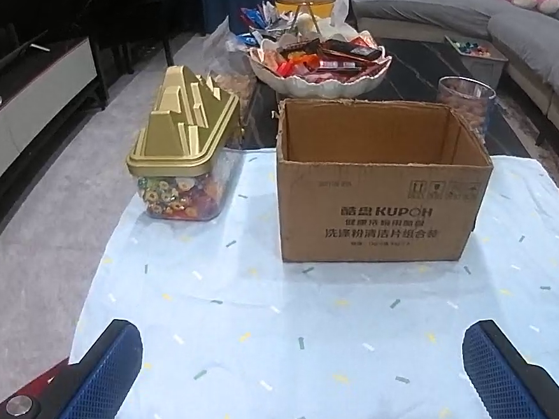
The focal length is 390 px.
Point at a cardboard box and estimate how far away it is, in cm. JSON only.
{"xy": [375, 179], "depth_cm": 39.3}
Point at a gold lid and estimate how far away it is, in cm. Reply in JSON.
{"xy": [195, 116], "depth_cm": 50.8}
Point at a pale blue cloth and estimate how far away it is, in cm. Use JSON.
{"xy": [298, 390], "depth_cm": 36.1}
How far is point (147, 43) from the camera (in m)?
2.294
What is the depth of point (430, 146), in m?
0.528
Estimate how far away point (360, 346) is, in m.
0.399
